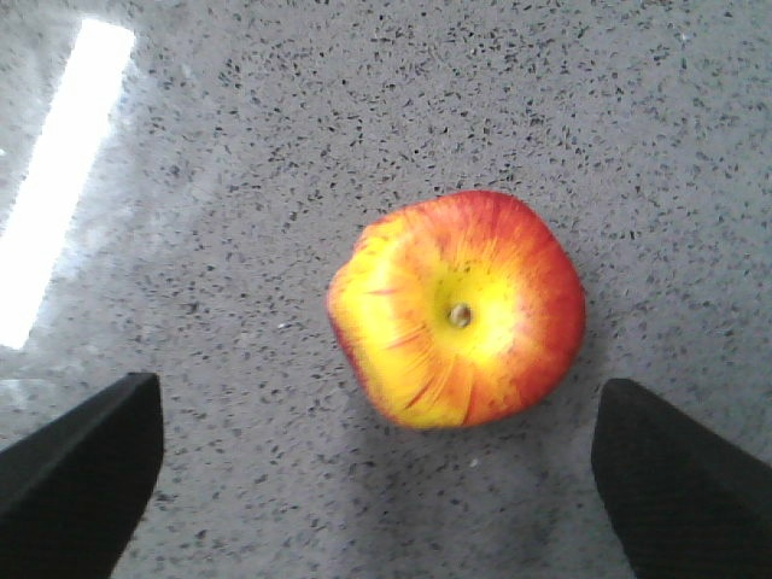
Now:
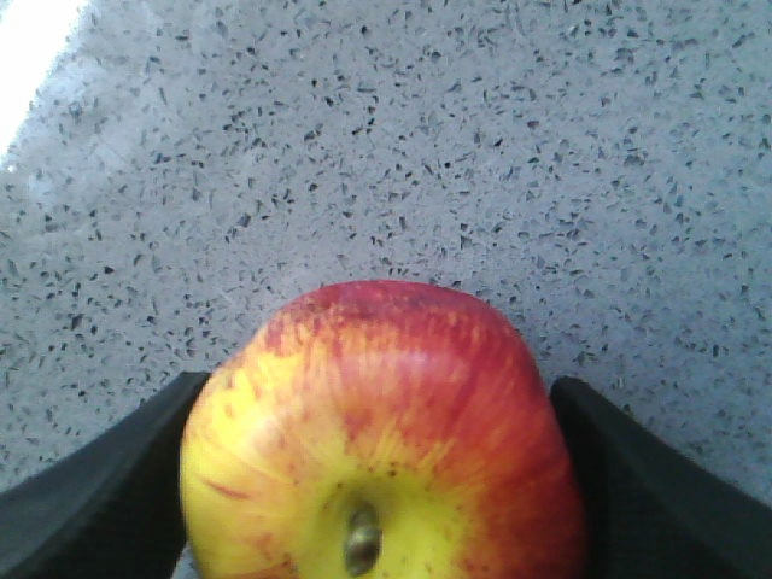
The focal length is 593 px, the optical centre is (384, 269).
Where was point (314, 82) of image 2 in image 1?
[319, 120]
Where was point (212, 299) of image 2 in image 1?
[282, 273]
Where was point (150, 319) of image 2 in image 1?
[243, 295]
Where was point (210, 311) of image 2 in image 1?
[281, 282]
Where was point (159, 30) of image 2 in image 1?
[218, 111]
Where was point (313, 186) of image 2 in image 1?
[332, 184]
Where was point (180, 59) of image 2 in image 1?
[234, 125]
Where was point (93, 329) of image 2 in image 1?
[206, 311]
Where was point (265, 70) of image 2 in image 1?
[288, 119]
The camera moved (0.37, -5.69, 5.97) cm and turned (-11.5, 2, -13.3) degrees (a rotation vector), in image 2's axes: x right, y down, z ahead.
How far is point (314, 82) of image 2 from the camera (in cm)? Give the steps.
In image 1: (319, 120)
Lens distortion: small
With the camera's turn undone = (319, 120) rotated by (11.5, -2, 13.3) degrees = (346, -30)
Disparity in y = -30 - 82 = -112 px
Pixels from centre = -30 - 269 = -299 px
Depth = (focal length * move down - pixels from centre * move ahead) / disparity = (593 * (-5.69) - (-299) * 5.97) / (-112) = (-3374.17 - (-1785.03)) / (-112) = -1589.14 / (-112) = 14.2 cm
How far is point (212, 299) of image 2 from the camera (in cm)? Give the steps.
In image 1: (282, 273)
Lens distortion: small
With the camera's turn undone = (282, 273) rotated by (11.5, -2, 13.3) degrees = (274, 126)
Disparity in y = 126 - 299 = -173 px
Pixels from centre = 126 - 269 = -143 px
Depth = (focal length * move down - pixels from centre * move ahead) / disparity = (593 * (-5.69) - (-143) * 5.97) / (-173) = (-3374.17 - (-853.71)) / (-173) = -2520.46 / (-173) = 14.6 cm
